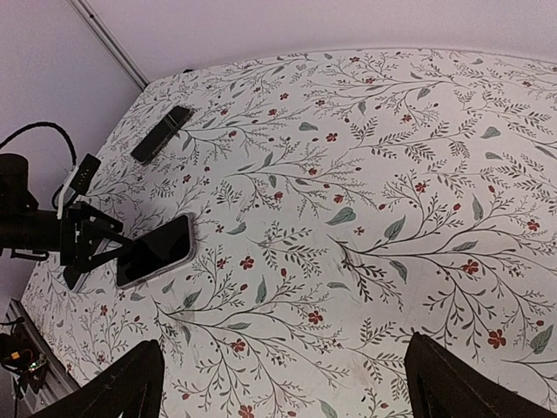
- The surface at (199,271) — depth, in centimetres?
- 35.7 centimetres.
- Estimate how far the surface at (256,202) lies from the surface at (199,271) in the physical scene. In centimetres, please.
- 11.4 centimetres.
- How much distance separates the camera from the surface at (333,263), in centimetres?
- 30.2 centimetres.
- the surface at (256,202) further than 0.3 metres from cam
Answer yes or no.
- Yes.
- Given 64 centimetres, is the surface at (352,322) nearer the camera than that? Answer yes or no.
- Yes.
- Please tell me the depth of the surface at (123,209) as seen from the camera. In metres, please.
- 0.488 metres.
